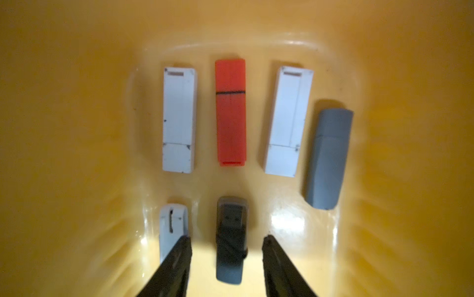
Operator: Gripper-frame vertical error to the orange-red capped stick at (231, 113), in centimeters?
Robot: The TCP, moving up or down in gripper coordinates to center on the orange-red capped stick at (231, 113), needs to go 6.2 centimeters up.
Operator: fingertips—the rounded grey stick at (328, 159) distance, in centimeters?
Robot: The rounded grey stick at (328, 159) sits 7.2 centimeters from the gripper's fingertips.
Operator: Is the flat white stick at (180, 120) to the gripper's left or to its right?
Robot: To reach the flat white stick at (180, 120), the hand has to go left.
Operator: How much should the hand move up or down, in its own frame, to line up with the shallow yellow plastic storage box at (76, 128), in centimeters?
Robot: The gripper's vertical error to the shallow yellow plastic storage box at (76, 128), expressed in its own frame, is 6.1 centimeters up.
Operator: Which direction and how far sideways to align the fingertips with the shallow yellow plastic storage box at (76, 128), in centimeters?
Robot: The side-to-side move that centers the gripper on the shallow yellow plastic storage box at (76, 128) is 7.1 centimeters to the left.
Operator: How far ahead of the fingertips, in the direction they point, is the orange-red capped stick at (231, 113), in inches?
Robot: The gripper's remaining advance to be level with the orange-red capped stick at (231, 113) is 1.2 inches.
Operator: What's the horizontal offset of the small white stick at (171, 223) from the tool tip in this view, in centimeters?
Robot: Lining my fingers up with the small white stick at (171, 223) takes a sideways move of 3.7 centimeters to the left.
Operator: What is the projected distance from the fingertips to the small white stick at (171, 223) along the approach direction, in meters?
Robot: Along the gripper's pointing direction, the small white stick at (171, 223) lies ahead of the fingertips by 0.011 meters.
